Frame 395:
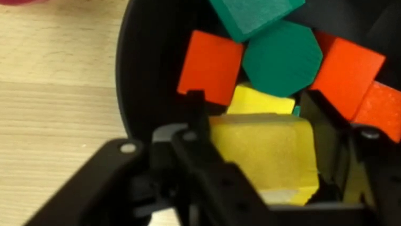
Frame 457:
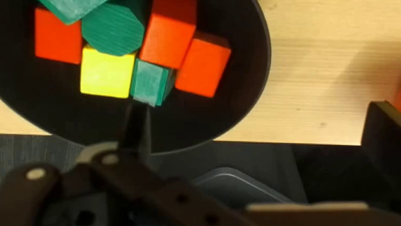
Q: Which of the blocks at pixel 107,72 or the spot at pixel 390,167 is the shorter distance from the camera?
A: The spot at pixel 390,167
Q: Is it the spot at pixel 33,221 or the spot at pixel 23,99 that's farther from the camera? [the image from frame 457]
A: The spot at pixel 23,99
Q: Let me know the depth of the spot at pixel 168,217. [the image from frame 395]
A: 27.6 cm
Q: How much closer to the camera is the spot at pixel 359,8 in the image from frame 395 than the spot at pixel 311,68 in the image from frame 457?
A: 8.5 cm
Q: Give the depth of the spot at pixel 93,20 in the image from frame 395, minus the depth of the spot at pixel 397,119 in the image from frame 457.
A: 8.7 cm
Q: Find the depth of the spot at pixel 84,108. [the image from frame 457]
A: 28.3 cm
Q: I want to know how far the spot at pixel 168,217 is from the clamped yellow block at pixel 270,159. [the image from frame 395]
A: 14.9 cm
